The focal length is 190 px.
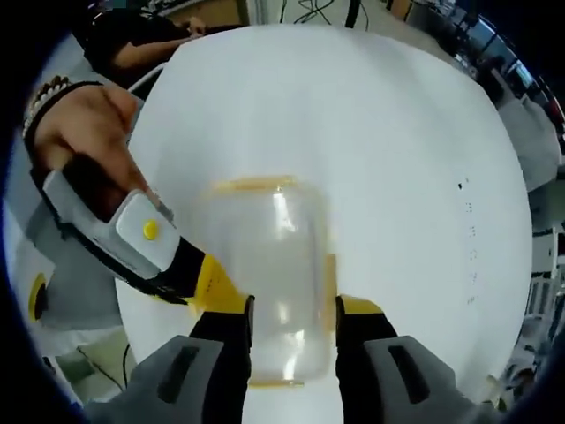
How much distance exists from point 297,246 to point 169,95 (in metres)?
0.37

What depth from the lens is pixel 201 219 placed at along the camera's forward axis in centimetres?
21.0

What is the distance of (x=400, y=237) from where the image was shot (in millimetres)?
209

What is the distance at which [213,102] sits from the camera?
9.62 inches

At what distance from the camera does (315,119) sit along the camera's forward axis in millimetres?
236

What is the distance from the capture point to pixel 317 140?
0.752ft

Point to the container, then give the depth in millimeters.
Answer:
(269,274), 200 millimeters

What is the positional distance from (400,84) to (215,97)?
0.36 meters

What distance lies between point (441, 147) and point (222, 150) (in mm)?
366

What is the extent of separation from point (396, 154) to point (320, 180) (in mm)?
128

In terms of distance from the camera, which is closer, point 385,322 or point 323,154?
point 385,322

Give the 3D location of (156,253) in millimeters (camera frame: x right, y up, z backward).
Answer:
(-57, -17, -63)

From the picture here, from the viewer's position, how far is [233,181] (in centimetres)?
21.9

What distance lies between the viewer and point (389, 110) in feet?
0.81

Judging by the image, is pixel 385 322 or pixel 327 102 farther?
pixel 327 102

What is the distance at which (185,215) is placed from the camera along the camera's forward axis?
0.21 meters

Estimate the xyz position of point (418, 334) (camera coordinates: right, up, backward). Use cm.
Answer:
(19.0, -17.6, -18.3)
